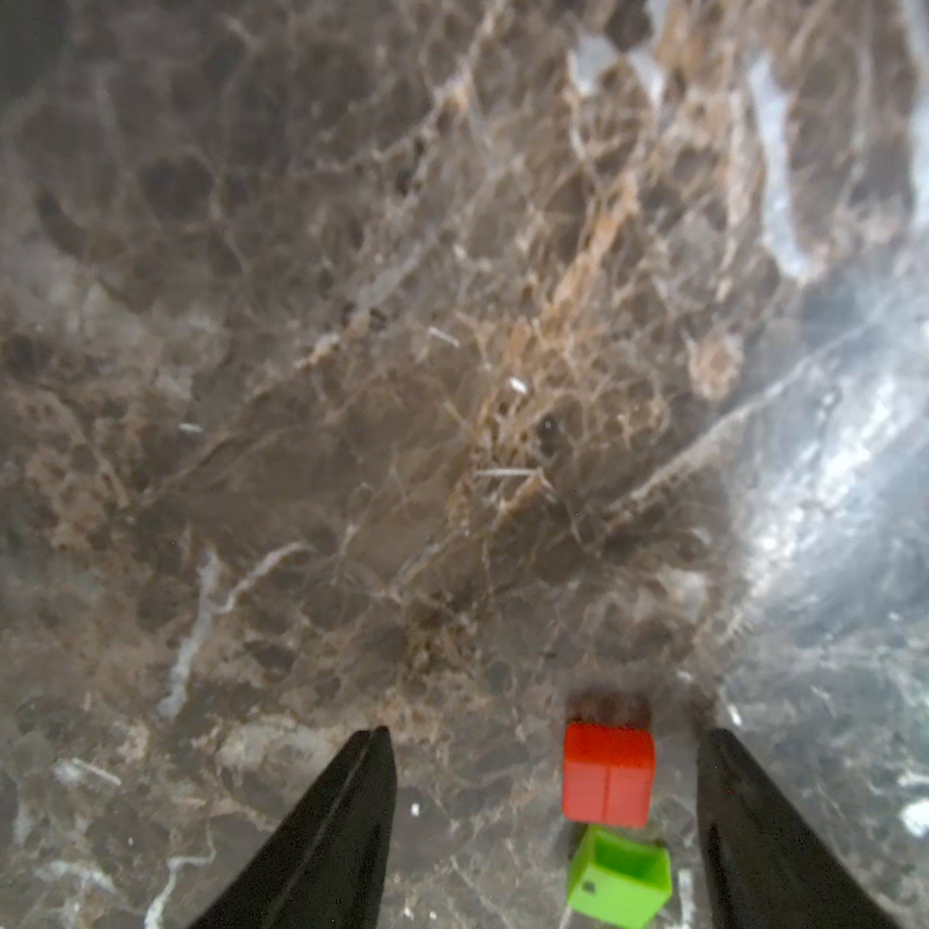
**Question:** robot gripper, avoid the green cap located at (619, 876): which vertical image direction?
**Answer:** up

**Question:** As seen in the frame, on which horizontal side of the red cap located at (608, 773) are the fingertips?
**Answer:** left

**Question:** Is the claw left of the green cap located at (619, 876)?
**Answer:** Yes

